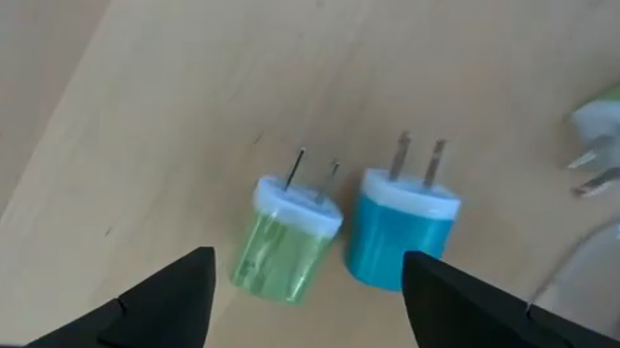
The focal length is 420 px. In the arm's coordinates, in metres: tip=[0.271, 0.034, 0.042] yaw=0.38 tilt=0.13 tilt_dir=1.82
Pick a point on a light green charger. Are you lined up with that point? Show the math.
Light green charger: pixel (283, 244)
Going straight down, the gripper lands at: (299, 238)
Gap right in the image ≈ -0.005 m
Gap up in the image ≈ -0.002 m
Image right, in the arm's axes = (cos(yaw), sin(yaw)) = (cos(0.38), sin(0.38)) = (0.929, 0.371)
Image up, in the arm's axes = (-sin(yaw), cos(yaw)) = (-0.371, 0.929)
Move = gap right × image right + gap up × image up = -0.005 × (0.929, 0.371) + (-0.002) × (-0.371, 0.929) = (-0.004, -0.004) m
Goal = tip + move = (0.271, 0.034) + (-0.004, -0.004) = (0.267, 0.030) m
Length of the move = √((-0.004)² + (-0.004)²) = 0.006 m
Lined up (within 0.02 m)? 0.006 < 0.02, so yes
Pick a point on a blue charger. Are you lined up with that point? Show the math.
Blue charger: pixel (403, 231)
Going straight down, the gripper lands at: (299, 238)
Gap right in the image ≈ 0.033 m
Gap up in the image ≈ 0.002 m
Image right, in the arm's axes = (cos(yaw), sin(yaw)) = (cos(0.38), sin(0.38)) = (0.929, 0.371)
Image up, in the arm's axes = (-sin(yaw), cos(yaw)) = (-0.371, 0.929)
Move = gap right × image right + gap up × image up = 0.033 × (0.929, 0.371) + 0.002 × (-0.371, 0.929) = (0.030, 0.014) m
Goal = tip + move = (0.271, 0.034) + (0.030, 0.014) = (0.301, 0.048) m
Length of the move = √(0.030² + 0.014²) = 0.033 m
Lined up (within 0.02 m)? 0.033 ≥ 0.02, so no
